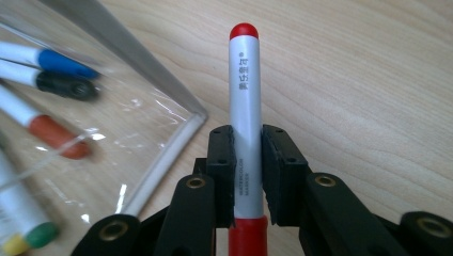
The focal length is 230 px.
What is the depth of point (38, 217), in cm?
15.1
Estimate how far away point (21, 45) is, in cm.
18.6
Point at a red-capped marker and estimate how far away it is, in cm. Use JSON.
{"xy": [247, 236], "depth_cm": 8.9}
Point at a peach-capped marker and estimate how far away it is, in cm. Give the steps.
Position in the image: (43, 127)
Endpoints: (33, 135), (47, 115)
Span in pixels = sqrt((47 - 33)^2 + (135 - 115)^2) = 24 px
True span ≈ 1.7 cm
Distance from the camera = focal length * true span / span in pixels = 230 * 1.7 / 24 = 16.3 cm
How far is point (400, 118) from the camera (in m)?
0.14
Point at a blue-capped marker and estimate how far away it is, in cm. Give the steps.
Position in the image: (46, 59)
Endpoints: (46, 69), (51, 50)
Span in pixels = sqrt((51 - 46)^2 + (69 - 50)^2) = 20 px
True span ≈ 1.5 cm
Distance from the camera = focal length * true span / span in pixels = 230 * 1.5 / 20 = 17.2 cm
